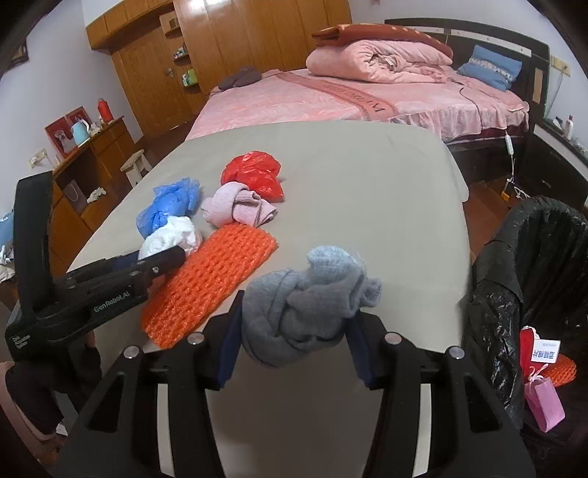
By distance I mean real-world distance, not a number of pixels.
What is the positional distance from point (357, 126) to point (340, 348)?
339 mm

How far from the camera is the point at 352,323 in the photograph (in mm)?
91

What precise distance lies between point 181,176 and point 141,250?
204 mm

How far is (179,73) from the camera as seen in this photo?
220.2 cm

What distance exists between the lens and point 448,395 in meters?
0.045

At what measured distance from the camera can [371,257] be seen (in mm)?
171

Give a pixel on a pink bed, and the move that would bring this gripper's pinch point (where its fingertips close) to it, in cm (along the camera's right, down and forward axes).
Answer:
(330, 95), offset (13.3, -58.7, 58.9)

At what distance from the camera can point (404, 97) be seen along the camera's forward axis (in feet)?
2.122

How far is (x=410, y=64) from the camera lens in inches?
29.42

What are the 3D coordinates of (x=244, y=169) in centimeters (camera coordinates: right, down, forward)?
(-5.2, -7.4, 21.9)

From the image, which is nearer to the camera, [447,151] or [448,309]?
[448,309]

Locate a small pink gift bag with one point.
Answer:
(544, 404)

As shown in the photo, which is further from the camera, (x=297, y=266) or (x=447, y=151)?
(x=447, y=151)

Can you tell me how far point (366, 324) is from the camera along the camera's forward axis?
0.282 ft

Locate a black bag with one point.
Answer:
(533, 264)

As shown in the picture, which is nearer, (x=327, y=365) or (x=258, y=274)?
(x=327, y=365)

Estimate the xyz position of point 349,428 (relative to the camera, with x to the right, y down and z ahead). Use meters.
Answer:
(0.032, 0.108, 0.094)

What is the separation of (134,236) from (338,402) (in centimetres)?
31.2

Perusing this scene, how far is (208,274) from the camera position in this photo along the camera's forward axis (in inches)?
6.72

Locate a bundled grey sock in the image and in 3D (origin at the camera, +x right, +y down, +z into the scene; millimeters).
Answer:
[304,308], at (4, 29, 94)

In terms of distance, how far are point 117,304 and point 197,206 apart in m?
0.187
